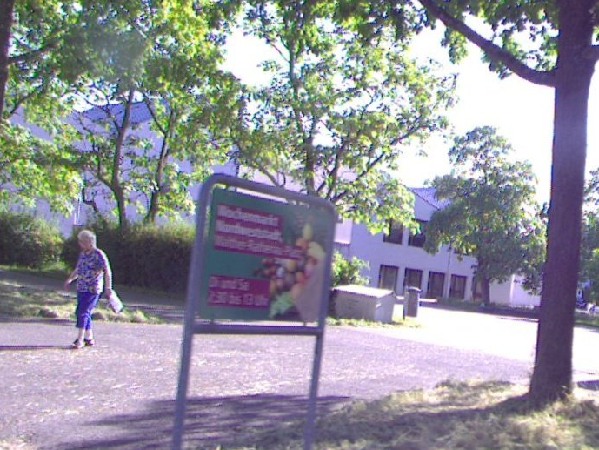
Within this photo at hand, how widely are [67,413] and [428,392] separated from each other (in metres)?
4.20

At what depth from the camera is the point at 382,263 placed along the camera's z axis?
6613 centimetres

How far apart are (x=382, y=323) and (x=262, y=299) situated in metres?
17.4

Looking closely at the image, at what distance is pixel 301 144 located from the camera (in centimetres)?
2026

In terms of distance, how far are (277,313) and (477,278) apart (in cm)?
5621

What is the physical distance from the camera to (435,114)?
22.9 m

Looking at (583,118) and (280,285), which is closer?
(280,285)

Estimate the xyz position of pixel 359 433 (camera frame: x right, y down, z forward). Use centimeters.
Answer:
(49, 163, 692)

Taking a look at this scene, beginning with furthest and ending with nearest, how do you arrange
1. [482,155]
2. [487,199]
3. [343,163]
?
[482,155], [487,199], [343,163]

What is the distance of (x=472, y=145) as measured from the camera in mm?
60638

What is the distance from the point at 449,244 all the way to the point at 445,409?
51.5 metres

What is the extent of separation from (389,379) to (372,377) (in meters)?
0.23

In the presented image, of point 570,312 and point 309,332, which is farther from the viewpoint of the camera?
point 570,312

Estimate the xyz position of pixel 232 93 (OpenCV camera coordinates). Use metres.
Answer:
(-1.37, -2.79, 20.29)

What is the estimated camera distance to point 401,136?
21.9 metres

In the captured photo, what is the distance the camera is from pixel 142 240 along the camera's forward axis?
85.8 ft

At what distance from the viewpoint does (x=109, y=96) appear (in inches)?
1017

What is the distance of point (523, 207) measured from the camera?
2279 inches

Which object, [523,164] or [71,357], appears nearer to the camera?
[71,357]

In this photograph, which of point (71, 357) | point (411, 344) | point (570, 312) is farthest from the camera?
point (411, 344)

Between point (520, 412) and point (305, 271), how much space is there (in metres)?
4.59

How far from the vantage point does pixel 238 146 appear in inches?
945

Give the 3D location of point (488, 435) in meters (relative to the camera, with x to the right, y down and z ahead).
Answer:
(1.59, 1.73, 7.10)
